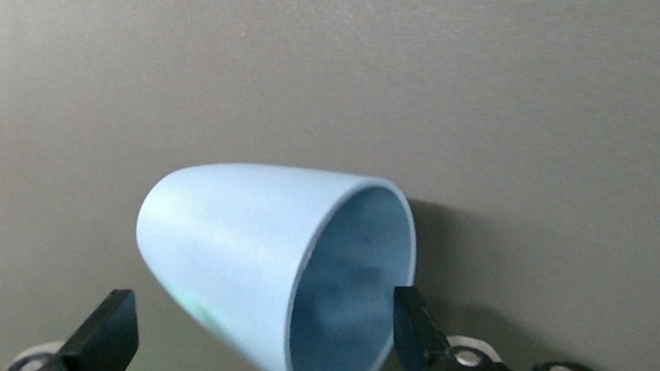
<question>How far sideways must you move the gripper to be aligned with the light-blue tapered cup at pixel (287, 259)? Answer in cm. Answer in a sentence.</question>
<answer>The off-center distance of the light-blue tapered cup at pixel (287, 259) from the gripper centerline is 0.8 cm to the right.</answer>
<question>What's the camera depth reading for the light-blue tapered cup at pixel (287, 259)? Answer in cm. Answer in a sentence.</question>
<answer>From the lens, the light-blue tapered cup at pixel (287, 259) is about 12.2 cm away.</answer>
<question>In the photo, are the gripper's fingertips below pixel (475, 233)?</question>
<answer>Yes.</answer>
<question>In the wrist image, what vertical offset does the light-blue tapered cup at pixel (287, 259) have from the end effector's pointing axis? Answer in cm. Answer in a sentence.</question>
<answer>Relative to where the jaws point in the wrist view, the light-blue tapered cup at pixel (287, 259) is 3.6 cm up.</answer>
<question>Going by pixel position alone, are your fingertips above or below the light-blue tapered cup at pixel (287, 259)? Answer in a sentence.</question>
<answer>In the picture, the fingertips are below the light-blue tapered cup at pixel (287, 259).</answer>
